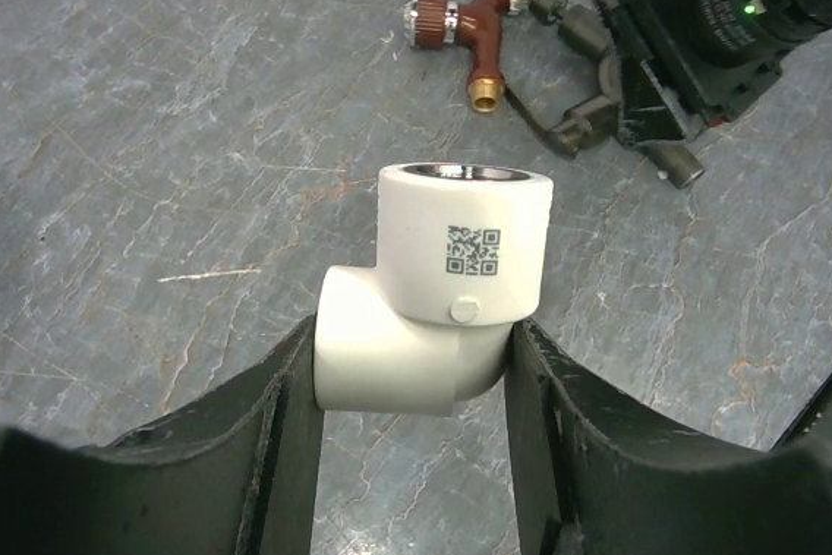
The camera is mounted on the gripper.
Prompt: Does the white elbow fitting measure under 0.1 m across? Return a boolean.
Response: True

Prompt: To place the white elbow fitting at the reddish-brown tap, would a person move it down or up in the picture?
Response: up

Prompt: The white elbow fitting is the target. Does the reddish-brown tap need to go farther from the camera or closer to it to reach it? Answer with one word.
Response: closer

